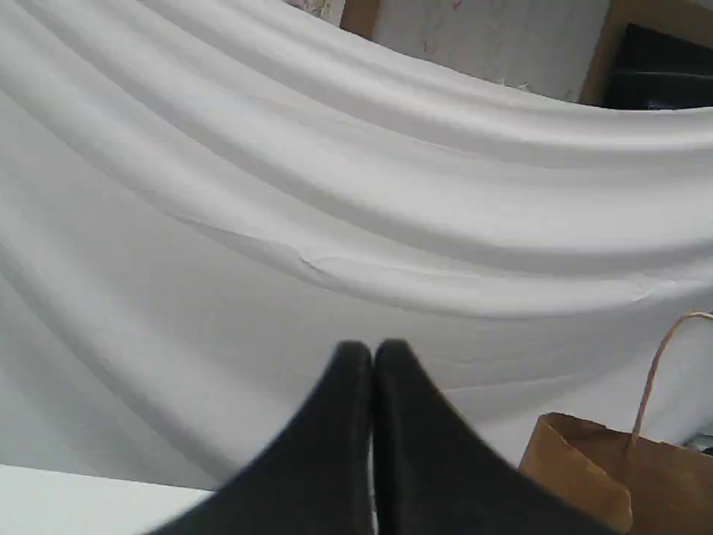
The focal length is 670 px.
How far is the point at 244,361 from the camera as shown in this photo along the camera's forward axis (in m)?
1.313

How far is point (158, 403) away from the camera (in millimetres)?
1295

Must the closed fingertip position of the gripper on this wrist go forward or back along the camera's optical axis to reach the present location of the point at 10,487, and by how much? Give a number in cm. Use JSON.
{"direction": "forward", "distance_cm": 60.3}

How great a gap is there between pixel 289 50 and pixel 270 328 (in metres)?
0.518

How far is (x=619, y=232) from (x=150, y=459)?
3.391ft

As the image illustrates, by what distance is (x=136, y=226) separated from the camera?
119.4 cm

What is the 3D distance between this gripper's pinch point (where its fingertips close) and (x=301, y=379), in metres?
1.244

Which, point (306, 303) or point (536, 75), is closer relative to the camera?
point (306, 303)

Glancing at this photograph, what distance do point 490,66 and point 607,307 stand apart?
235.1 cm

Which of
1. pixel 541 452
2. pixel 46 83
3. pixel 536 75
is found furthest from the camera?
pixel 536 75

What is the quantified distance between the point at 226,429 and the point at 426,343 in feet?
1.419

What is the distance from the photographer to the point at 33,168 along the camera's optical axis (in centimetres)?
114.4

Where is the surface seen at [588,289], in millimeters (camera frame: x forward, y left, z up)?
(1394, -483, -45)

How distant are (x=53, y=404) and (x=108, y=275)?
0.275 meters

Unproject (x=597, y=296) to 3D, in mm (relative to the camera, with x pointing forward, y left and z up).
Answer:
(1400, -503, -61)

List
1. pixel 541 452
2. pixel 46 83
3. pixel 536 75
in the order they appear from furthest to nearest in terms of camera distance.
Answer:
pixel 536 75, pixel 46 83, pixel 541 452

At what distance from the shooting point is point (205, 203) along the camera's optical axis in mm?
1189

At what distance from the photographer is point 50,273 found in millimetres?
1197

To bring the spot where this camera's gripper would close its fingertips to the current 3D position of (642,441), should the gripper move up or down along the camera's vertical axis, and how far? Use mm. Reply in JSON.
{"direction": "down", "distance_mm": 92}

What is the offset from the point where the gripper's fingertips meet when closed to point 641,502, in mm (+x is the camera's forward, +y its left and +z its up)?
(328, -184, -132)

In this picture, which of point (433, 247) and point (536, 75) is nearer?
point (433, 247)

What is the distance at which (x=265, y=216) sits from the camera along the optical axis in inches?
48.02

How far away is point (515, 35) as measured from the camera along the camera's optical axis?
345.5 cm

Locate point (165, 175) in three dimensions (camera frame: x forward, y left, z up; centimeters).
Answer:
(116.4, 33.2, 16.0)

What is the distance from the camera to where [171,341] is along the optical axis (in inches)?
50.10

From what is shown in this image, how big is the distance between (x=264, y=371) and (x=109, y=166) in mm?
480
